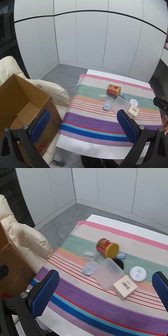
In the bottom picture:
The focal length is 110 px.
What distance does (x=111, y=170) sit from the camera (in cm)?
90.1

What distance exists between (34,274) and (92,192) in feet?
4.126

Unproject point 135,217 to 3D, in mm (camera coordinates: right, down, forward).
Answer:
(584, -395, 1137)

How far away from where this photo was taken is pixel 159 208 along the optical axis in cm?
85.8

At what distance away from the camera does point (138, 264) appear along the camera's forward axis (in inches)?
14.11

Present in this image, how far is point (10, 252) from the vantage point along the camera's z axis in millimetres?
285

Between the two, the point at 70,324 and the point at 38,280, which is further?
the point at 38,280

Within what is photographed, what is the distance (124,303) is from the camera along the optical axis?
0.288m

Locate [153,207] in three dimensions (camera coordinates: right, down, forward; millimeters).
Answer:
(691, -444, 890)

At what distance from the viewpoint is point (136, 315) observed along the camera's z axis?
25.7 centimetres

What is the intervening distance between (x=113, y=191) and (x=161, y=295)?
4.135ft

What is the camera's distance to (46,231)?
4.304 ft

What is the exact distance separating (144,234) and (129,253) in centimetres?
13.1

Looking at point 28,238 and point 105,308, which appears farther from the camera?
point 28,238

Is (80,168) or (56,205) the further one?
(56,205)

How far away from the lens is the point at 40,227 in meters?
1.364

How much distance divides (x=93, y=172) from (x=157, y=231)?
3.325 feet

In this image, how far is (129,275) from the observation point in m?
0.341

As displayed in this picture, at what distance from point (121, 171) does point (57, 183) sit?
2.616ft

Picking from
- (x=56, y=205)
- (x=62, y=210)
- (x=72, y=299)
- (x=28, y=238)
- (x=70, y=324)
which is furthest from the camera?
(x=62, y=210)

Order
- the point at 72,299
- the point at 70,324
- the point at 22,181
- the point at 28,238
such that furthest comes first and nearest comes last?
the point at 22,181, the point at 28,238, the point at 72,299, the point at 70,324

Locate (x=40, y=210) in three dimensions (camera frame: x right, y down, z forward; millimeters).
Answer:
(-557, -481, 1236)

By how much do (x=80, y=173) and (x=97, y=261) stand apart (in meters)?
1.295
